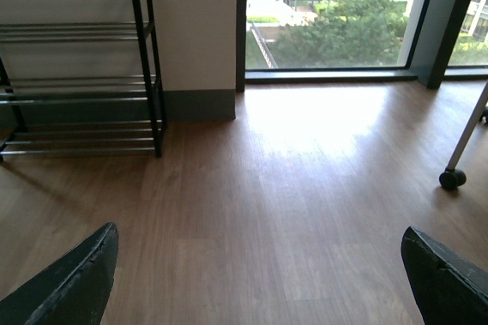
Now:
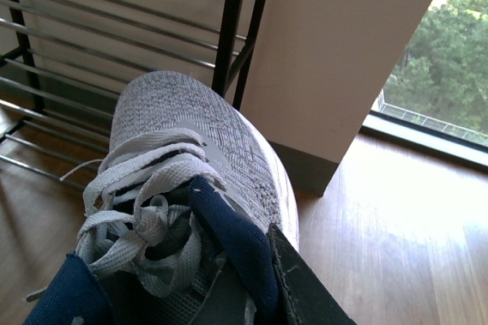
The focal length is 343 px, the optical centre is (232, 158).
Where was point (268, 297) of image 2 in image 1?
on the gripper
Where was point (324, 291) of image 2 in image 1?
on the gripper
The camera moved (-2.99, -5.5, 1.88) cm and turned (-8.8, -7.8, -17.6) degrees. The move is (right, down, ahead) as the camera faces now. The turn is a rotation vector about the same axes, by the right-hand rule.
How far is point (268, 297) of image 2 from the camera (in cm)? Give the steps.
Same point in image 1: it moves with the camera, so can't triangulate
Estimated depth ~ 7.0 cm
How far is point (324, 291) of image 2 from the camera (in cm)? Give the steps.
Same point in image 1: it moves with the camera, so can't triangulate
Estimated depth ~ 7.0 cm
